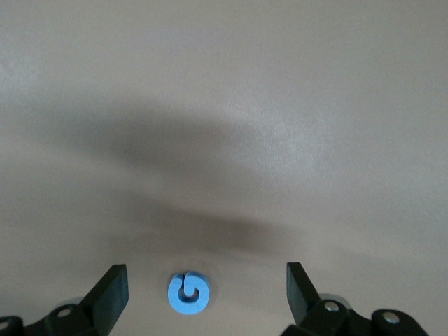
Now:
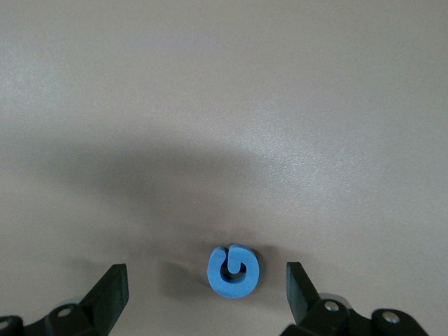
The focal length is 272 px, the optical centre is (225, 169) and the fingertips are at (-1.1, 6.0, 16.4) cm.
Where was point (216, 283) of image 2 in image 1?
[174, 303]
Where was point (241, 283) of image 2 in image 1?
[195, 303]
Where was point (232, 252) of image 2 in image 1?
[187, 279]
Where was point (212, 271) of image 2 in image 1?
[171, 294]
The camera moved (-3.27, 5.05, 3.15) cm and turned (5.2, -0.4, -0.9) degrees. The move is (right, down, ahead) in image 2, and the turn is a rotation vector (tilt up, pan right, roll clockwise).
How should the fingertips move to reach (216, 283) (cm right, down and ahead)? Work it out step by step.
Same point in image 1: (174, 303)
Lens distortion: small
With the camera's turn undone = (174, 303) rotated by (-5.2, 0.4, 0.9) degrees = (171, 334)
Parallax in y = 334 - 283 = 51 px
Pixels from centre = 334 - 169 = 165 px
Depth = (focal length * move down - pixels from centre * move ahead) / parallax = (272 * 5.05 - 165 * 3.15) / 51 = (1373.6 - 519.75) / 51 = 853.85 / 51 = 16.7 cm
Right of the camera = (x - centre x) * depth / focal length = (216 - 225) * 16.7 / 272 = -0.6 cm
Down from the camera = (y - centre y) * depth / focal length = (283 - 169) * 16.7 / 272 = 7.0 cm
From the fingertips = (right, down, depth) - fingertips = (-0.6, 7.0, 16.7) - (-1.1, 6.0, 16.4) = (0.5, 1.0, 0.3) cm
Would the fingertips close on that exact spot? maybe
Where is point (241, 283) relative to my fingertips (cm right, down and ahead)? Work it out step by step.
Same point in image 1: (195, 303)
Lens distortion: small
With the camera's turn undone = (195, 303) rotated by (-5.2, 0.4, 0.9) degrees = (193, 335)
Parallax in y = 335 - 283 = 52 px
Pixels from centre = 335 - 169 = 166 px
Depth = (focal length * move down - pixels from centre * move ahead) / parallax = (272 * 5.05 - 166 * 3.15) / 52 = (1373.6 - 522.9) / 52 = 850.7 / 52 = 16.4 cm
Right of the camera = (x - centre x) * depth / focal length = (241 - 225) * 16.4 / 272 = 1.0 cm
Down from the camera = (y - centre y) * depth / focal length = (283 - 169) * 16.4 / 272 = 6.9 cm
From the fingertips = (right, down, depth) - fingertips = (1.0, 6.9, 16.4) - (-1.1, 6.0, 16.4) = (2.1, 0.9, 0.0) cm
Would the fingertips close on that exact spot? maybe
